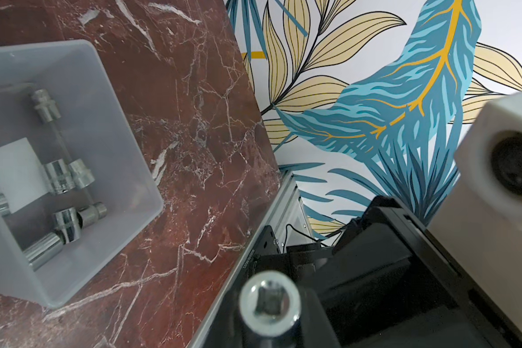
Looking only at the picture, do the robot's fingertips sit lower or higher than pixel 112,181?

The robot's fingertips are lower in the picture.

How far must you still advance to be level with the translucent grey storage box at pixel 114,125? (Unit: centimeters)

I'd say 16.6 cm.

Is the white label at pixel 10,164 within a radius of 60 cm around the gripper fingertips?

Yes

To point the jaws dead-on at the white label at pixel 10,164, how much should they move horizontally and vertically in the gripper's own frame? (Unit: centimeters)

It's 19.7 cm left and 3.6 cm down in the gripper's frame.

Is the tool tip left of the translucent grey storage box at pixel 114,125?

No

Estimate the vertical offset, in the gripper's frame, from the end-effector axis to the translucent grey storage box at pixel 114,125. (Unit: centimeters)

It's 2.1 cm down in the gripper's frame.

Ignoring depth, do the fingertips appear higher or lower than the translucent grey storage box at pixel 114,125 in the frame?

In the frame, the fingertips appear lower than the translucent grey storage box at pixel 114,125.

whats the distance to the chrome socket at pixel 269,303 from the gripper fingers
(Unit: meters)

0.014 m in a straight line.

